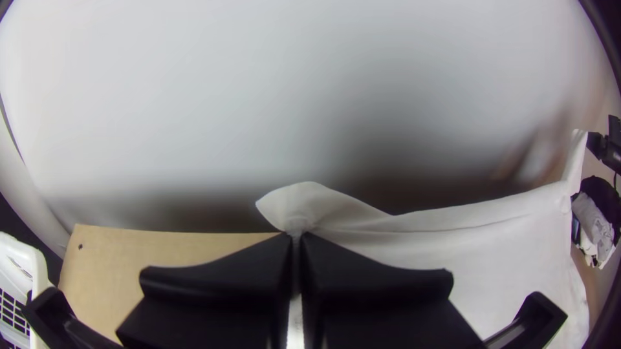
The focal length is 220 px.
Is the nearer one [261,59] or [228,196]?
[261,59]

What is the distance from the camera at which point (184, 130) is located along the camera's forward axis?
0.23m

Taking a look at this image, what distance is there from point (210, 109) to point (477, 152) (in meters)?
0.45

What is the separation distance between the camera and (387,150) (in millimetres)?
287

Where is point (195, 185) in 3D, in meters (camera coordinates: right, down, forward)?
(-0.138, 0.010, 0.290)

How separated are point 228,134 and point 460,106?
0.32 meters

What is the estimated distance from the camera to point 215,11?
14.8 centimetres

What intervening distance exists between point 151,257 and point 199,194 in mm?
155

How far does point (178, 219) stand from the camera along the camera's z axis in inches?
13.25

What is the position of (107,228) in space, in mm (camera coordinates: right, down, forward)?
(-191, 51, 163)

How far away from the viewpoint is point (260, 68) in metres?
0.20

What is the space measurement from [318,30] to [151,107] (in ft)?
0.64

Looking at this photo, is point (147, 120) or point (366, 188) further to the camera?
point (366, 188)

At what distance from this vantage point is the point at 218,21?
156mm

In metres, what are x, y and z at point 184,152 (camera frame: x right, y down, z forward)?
(-0.138, -0.032, 0.252)

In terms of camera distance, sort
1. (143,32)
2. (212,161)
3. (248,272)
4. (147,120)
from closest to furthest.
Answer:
(248,272) < (143,32) < (147,120) < (212,161)

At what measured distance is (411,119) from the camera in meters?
0.26

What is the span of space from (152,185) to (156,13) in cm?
23.4

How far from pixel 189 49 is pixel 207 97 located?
0.184ft

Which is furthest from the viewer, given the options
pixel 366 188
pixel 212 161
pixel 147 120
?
pixel 366 188

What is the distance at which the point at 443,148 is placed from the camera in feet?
0.98

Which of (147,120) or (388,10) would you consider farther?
(147,120)

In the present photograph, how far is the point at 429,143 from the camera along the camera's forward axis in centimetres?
28.8
